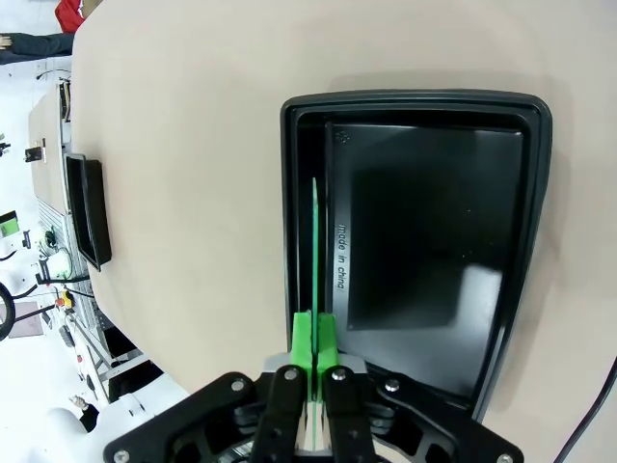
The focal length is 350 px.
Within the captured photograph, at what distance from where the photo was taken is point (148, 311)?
0.457 m

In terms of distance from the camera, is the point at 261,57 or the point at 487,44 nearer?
the point at 487,44

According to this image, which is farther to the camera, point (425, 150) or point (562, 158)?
point (425, 150)

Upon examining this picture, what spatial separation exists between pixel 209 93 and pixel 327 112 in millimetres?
142

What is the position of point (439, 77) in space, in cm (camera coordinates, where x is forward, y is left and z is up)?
(15.9, -6.9, 8.5)

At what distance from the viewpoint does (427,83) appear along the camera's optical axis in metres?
0.163

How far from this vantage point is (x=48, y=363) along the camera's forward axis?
7.007 ft

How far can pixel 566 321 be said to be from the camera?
14.4cm

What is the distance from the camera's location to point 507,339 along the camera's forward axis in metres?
0.137

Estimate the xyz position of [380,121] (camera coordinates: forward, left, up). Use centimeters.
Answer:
(17.9, -3.9, 6.5)

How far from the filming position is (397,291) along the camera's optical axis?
0.203m

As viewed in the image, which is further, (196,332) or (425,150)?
(196,332)

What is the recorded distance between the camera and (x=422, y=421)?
84 mm

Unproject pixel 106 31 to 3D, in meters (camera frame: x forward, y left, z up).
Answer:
(0.382, 0.300, 0.309)

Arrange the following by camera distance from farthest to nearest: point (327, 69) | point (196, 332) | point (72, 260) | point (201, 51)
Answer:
point (72, 260), point (196, 332), point (201, 51), point (327, 69)

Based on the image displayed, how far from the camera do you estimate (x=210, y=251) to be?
0.317 m

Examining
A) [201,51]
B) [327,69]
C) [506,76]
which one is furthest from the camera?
[201,51]

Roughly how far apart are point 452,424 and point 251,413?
0.059 m

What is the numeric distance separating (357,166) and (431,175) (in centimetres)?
4.6

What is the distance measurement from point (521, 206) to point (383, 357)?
0.446 feet

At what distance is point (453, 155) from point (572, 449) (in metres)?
0.205

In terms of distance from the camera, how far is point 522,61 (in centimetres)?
12.9

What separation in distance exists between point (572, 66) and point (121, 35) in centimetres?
48.0
